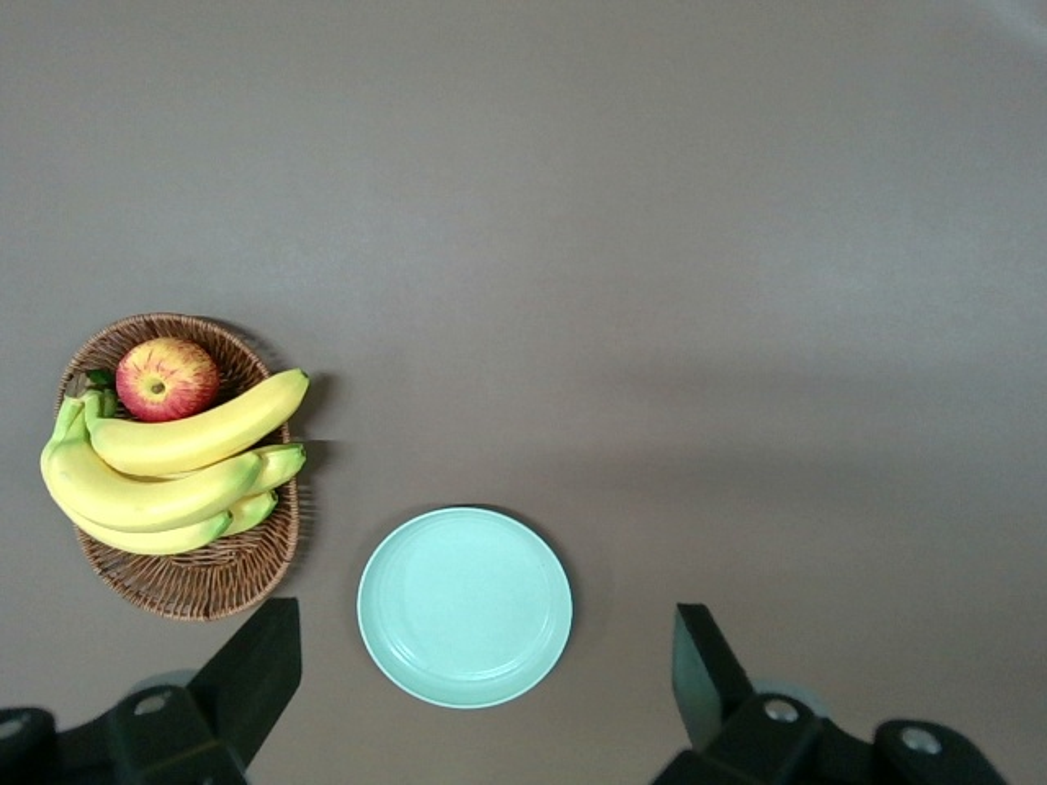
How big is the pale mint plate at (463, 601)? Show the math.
Actual size ≈ 20.0 cm
Edge pixels: (357, 607), (571, 607)
Size in the image = 571 - 357 = 214 px
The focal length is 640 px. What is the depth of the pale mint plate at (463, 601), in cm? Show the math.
Depth = focal length * actual size / size in the image = 640 * 20.0 / 214 = 59.8 cm
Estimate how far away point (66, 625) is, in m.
0.61
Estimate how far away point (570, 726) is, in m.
0.63
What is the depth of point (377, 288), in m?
0.57
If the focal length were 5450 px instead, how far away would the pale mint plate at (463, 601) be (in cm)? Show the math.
Depth = focal length * actual size / size in the image = 5450 * 20.0 / 214 = 509.3 cm
